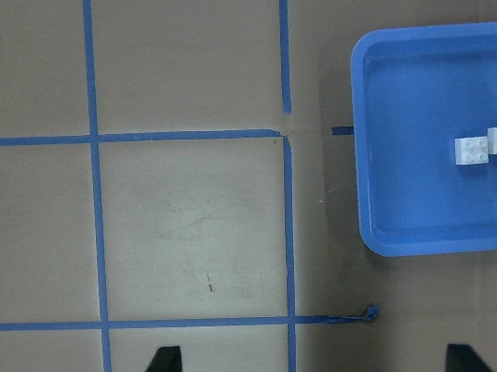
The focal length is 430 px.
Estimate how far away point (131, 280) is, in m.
0.552
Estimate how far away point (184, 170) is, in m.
0.541
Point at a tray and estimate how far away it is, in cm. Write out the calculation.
Position in the image: (448, 245)
Endpoints: (461, 24), (474, 249)
Size in the image = √((474 - 461)² + (249 - 24)²) = 225 px
Physical size ≈ 26.4 cm
Depth = focal length × physical size / size in the image = 430 × 26.4 / 225 = 50.5 cm
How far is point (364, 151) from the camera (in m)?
0.508
